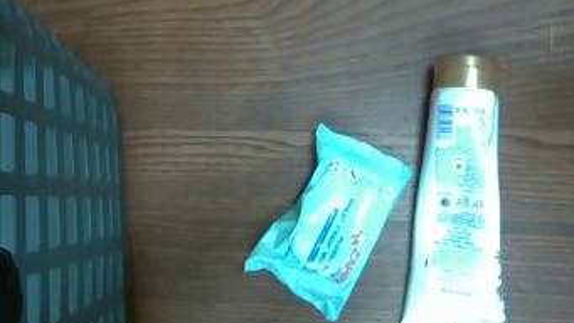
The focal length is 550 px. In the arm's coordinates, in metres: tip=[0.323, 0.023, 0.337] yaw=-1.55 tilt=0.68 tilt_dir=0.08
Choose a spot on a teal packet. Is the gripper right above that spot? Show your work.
Teal packet: at (313, 248)
Going straight down, the gripper lands at: (315, 229)
Gap right in the image ≈ -0.001 m
Gap up in the image ≈ -0.014 m
Image right, in the arm's axes = (cos(yaw), sin(yaw)) = (cos(-1.55), sin(-1.55)) = (0.021, -1.000)
Image up, in the arm's axes = (-sin(yaw), cos(yaw)) = (1.000, 0.021)
Move = gap right × image right + gap up × image up = -0.001 × (0.021, -1.000) + (-0.014) × (1.000, 0.021) = (-0.014, 0.001) m
Target = tip + move = (0.323, 0.023) + (-0.014, 0.001) = (0.309, 0.024) m
Distance to move = √((-0.014)² + 0.001²) = 0.014 m
Lined up (within 0.02 m)? 0.014 < 0.02, so yes
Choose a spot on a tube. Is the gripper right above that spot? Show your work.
Tube: at (455, 307)
Going straight down, the gripper lands at: (315, 229)
Gap right in the image ≈ 0.099 m
Gap up in the image ≈ -0.052 m
Image right, in the arm's axes = (cos(yaw), sin(yaw)) = (cos(-1.55), sin(-1.55)) = (0.021, -1.000)
Image up, in the arm's axes = (-sin(yaw), cos(yaw)) = (1.000, 0.021)
Move = gap right × image right + gap up × image up = 0.099 × (0.021, -1.000) + (-0.052) × (1.000, 0.021) = (-0.050, -0.100) m
Target = tip + move = (0.323, 0.023) + (-0.050, -0.100) = (0.273, -0.077) m
Distance to move = √((-0.050)² + (-0.100)²) = 0.112 m
Lined up (within 0.02 m)? 0.112 ≥ 0.02, so no
